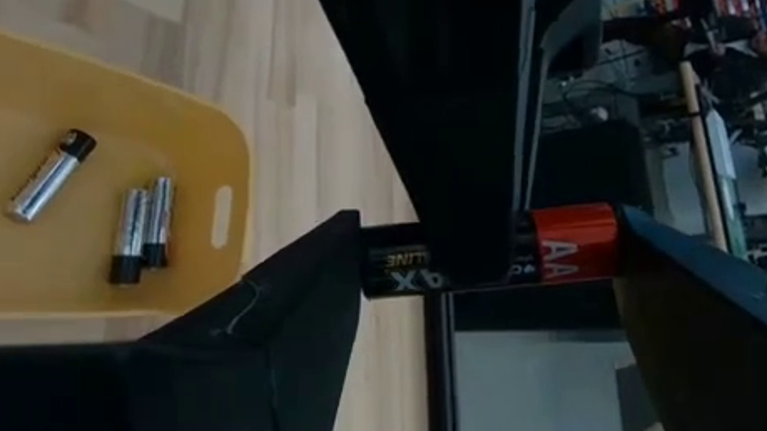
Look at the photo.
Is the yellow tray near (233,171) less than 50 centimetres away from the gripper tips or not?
Yes
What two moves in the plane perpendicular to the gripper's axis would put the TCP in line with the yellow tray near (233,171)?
Left: 11.7 centimetres / down: 6.3 centimetres
